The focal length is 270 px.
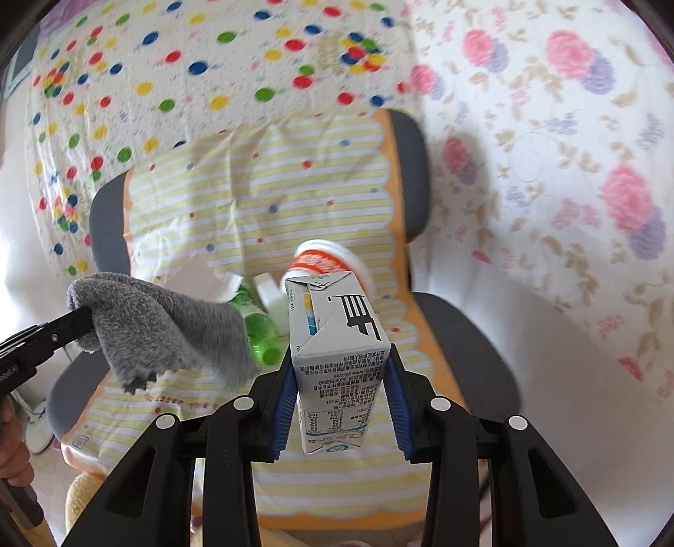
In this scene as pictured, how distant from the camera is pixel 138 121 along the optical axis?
50.0 centimetres

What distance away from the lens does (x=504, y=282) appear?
58.8 cm

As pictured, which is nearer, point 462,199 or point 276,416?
point 276,416

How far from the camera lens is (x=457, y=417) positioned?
6.6 cm

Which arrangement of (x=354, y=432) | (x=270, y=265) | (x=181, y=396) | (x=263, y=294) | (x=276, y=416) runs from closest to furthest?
(x=276, y=416), (x=354, y=432), (x=181, y=396), (x=263, y=294), (x=270, y=265)

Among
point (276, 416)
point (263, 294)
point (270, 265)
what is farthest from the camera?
point (270, 265)

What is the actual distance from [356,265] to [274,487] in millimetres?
296

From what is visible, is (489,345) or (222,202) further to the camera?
(222,202)

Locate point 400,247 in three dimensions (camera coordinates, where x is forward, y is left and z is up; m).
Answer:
(0.485, -0.117, 0.048)

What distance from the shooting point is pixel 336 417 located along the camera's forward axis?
120 millimetres

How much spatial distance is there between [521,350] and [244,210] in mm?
715

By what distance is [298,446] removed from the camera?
0.237 meters

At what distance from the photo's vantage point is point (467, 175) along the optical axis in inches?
24.82

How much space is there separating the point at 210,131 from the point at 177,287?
0.454 m

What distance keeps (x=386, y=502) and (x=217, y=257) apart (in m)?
0.465

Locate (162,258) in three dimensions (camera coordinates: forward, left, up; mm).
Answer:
(460, 352, 34)

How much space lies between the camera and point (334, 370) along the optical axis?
104 millimetres

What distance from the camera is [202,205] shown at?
1.432ft

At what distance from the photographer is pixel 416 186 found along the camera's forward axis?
453 mm

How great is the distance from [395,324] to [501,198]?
1.372 ft

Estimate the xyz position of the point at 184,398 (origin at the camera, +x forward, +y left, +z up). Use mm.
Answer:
(290, 207, -166)

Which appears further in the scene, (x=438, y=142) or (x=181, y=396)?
(x=438, y=142)

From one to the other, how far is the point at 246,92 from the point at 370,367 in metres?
0.742
